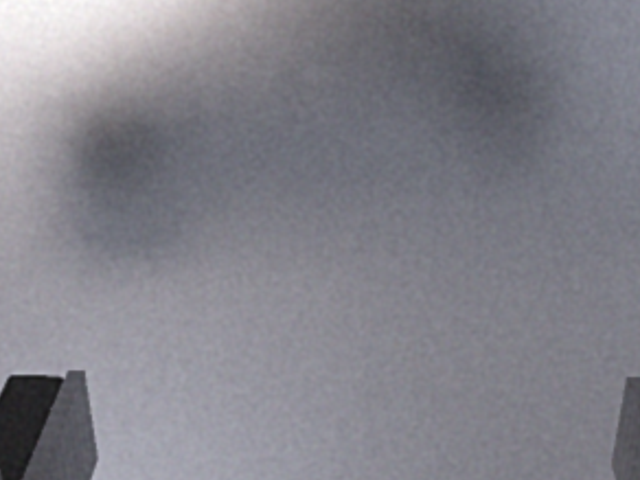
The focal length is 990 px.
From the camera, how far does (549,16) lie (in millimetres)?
154

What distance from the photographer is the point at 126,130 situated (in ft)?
0.529

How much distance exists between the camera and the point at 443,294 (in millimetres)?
183

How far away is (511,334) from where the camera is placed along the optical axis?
0.190 m

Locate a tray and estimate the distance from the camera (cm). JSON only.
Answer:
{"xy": [334, 176], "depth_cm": 16.8}

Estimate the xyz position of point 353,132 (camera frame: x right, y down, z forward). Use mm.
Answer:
(6, -18, 164)

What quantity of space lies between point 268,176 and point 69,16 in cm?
4.1

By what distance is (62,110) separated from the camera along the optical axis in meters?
0.159

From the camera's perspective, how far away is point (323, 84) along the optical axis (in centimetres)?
15.9

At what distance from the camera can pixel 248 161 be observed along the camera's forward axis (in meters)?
0.166

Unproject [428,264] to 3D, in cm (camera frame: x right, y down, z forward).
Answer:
(2.0, 0.4, 17.9)

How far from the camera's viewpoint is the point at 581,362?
195 millimetres
